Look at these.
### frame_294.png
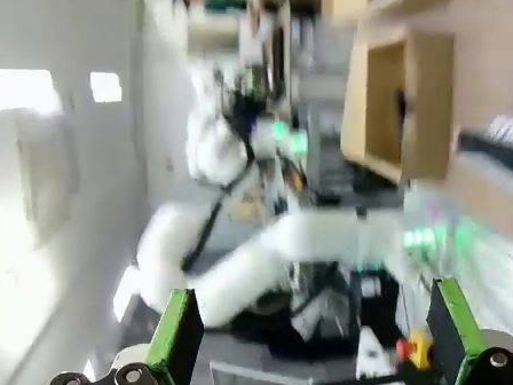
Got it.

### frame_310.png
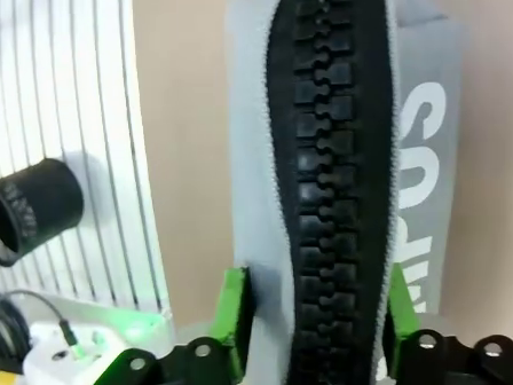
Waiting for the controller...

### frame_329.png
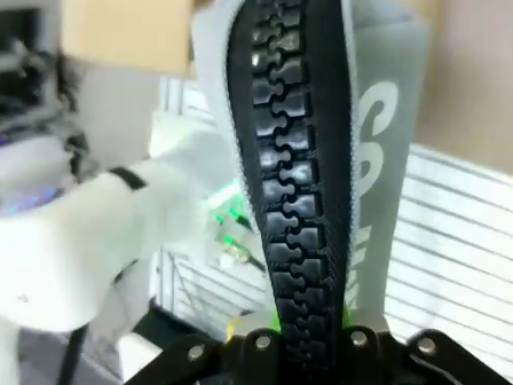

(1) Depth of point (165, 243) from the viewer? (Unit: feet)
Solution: 1.7 ft
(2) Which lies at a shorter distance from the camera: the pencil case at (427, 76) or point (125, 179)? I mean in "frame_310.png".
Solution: the pencil case at (427, 76)
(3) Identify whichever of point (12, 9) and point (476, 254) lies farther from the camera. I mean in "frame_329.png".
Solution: point (12, 9)
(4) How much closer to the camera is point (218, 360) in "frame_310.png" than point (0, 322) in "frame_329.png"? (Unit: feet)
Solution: 0.7 ft
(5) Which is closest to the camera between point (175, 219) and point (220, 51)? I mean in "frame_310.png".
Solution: point (220, 51)
